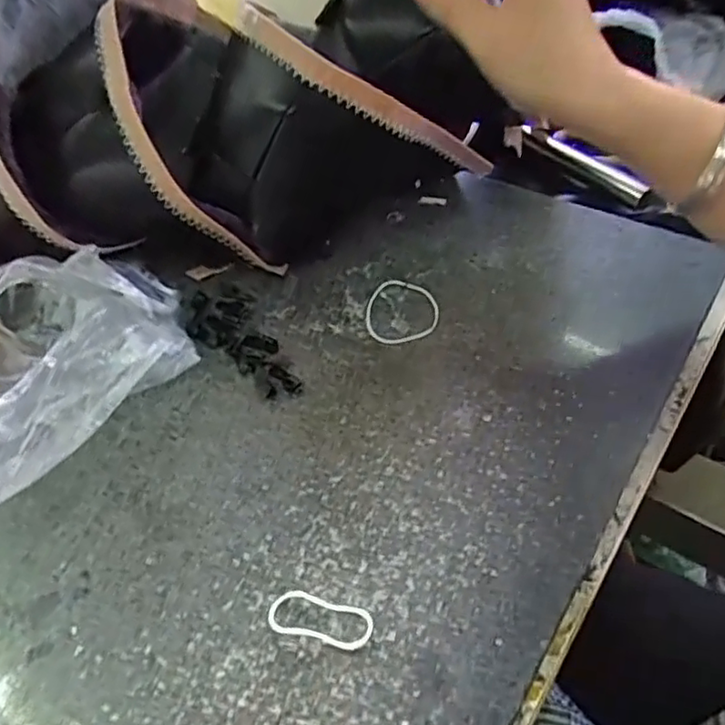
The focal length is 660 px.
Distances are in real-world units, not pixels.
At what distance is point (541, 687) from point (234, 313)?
294 mm

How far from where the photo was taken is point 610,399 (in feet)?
1.280

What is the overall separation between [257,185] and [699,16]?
0.495 meters

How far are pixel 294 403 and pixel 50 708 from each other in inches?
7.81

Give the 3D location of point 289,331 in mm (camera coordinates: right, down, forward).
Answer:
(-50, -21, 445)

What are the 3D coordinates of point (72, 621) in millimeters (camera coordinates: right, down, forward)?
(-145, 130, 330)

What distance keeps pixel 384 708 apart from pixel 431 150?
14.04 inches

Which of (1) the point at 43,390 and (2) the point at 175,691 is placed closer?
(2) the point at 175,691

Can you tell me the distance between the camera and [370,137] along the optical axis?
0.436 metres

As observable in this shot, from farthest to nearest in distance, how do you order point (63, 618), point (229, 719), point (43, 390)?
point (43, 390) > point (63, 618) > point (229, 719)

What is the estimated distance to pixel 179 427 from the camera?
15.85 inches

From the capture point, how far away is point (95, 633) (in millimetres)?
325

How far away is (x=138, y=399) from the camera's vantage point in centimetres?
42.0

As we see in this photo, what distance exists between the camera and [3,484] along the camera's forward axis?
35.7 cm

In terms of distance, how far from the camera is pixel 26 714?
0.997 feet

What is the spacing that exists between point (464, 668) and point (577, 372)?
0.192 metres

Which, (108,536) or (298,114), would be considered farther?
(298,114)

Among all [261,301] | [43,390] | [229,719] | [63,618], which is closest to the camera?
[229,719]

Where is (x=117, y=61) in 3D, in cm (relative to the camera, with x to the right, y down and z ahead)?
(-15.1, -18.5, 40.4)

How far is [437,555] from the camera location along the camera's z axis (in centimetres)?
33.5

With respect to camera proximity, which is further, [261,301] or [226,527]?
[261,301]

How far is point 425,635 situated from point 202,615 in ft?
0.361

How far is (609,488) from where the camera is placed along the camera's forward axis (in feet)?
1.151
